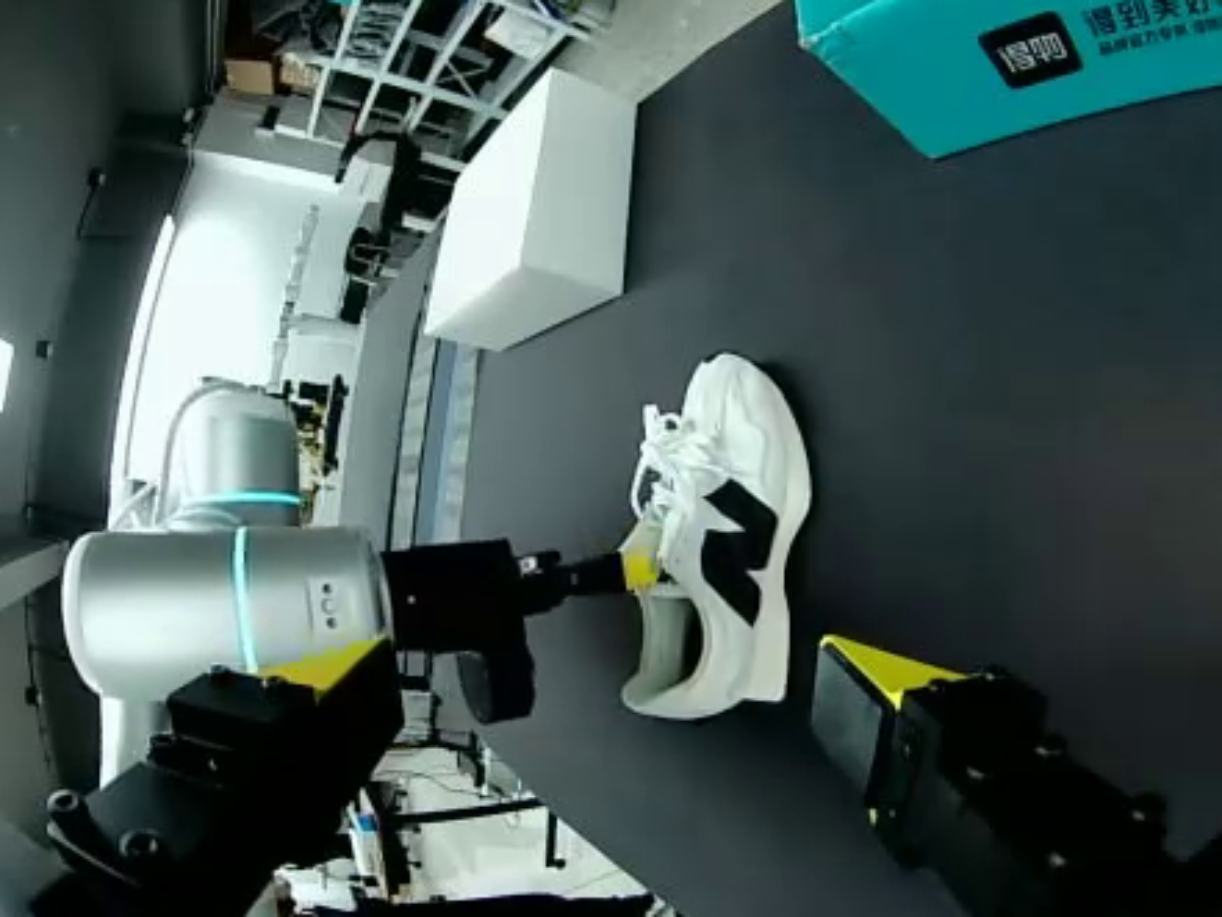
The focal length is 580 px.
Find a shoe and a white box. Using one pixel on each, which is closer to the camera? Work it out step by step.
Shoe: at (719, 494), depth ≈ 41.3 cm
White box: at (541, 203), depth ≈ 63.5 cm
Depths: 41.3 < 63.5
Answer: shoe
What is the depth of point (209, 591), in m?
0.236
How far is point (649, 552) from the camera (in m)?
0.412
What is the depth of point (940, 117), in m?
0.305
